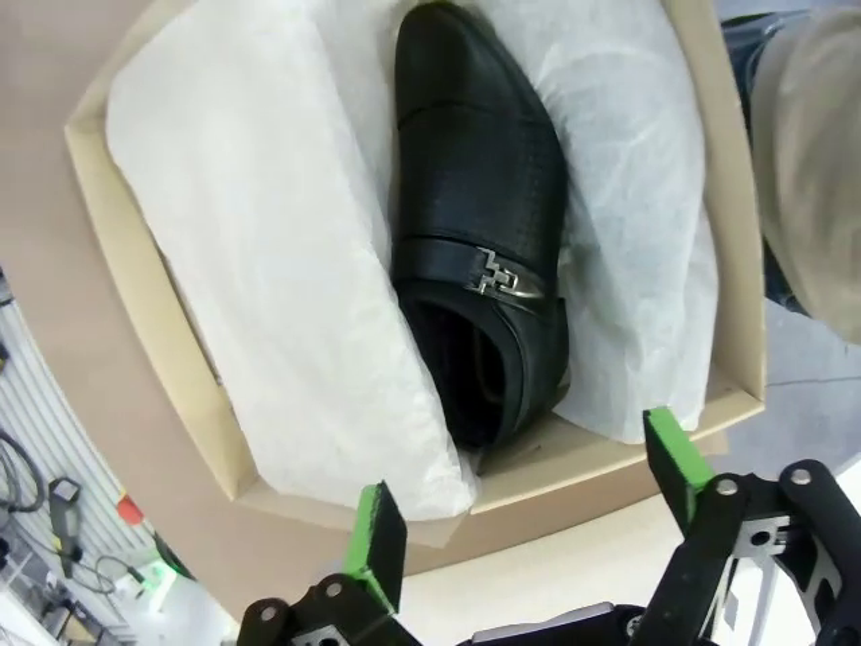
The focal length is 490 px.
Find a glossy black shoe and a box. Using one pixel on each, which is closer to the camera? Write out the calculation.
Glossy black shoe: at (482, 162), depth ≈ 24.6 cm
Box: at (563, 477), depth ≈ 28.5 cm
Depths: 24.6 < 28.5
Closer to the camera: glossy black shoe
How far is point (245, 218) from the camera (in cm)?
26.1
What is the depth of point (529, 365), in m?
0.265
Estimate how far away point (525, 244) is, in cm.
25.6
